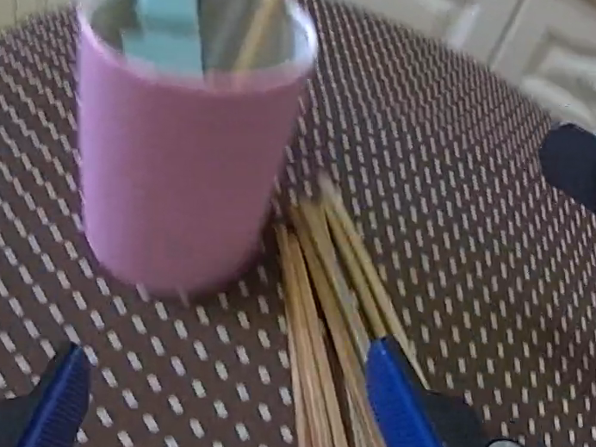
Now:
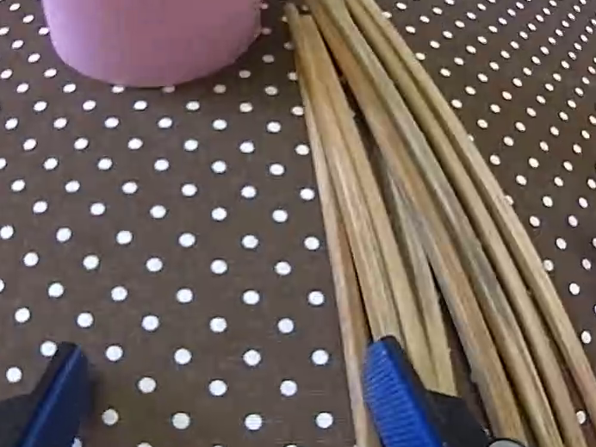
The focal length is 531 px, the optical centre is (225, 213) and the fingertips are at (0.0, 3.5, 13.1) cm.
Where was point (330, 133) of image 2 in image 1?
[305, 351]
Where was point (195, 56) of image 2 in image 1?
[204, 272]
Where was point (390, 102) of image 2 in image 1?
[352, 325]
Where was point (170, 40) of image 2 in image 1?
[186, 262]
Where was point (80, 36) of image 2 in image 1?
[113, 245]
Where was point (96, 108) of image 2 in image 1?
[125, 310]
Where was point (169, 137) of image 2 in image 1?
[183, 343]
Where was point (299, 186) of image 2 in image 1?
[279, 392]
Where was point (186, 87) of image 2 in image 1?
[197, 300]
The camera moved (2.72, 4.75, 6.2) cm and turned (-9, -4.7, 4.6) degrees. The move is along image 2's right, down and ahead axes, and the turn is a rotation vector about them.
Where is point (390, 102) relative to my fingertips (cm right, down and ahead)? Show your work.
In image 1: (352, 325)
Lens distortion: too large to triangulate
Depth ≈ 16.0 cm
Right of the camera ≈ 5.2 cm
Down from the camera ≈ -3.5 cm
From the fingertips = (right, down, depth) − fingertips = (5.2, -3.5, 16.0) − (0.0, 3.5, 13.1) = (5.2, -7.0, 2.9) cm
Between the fingers? no
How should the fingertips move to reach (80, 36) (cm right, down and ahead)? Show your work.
In image 1: (113, 245)
Lens distortion: too large to triangulate
Depth ≈ 15.6 cm
Right of the camera ≈ -4.6 cm
Down from the camera ≈ -5.6 cm
From the fingertips = (right, down, depth) − fingertips = (-4.6, -5.6, 15.6) − (0.0, 3.5, 13.1) = (-4.6, -9.1, 2.5) cm
Between the fingers? no
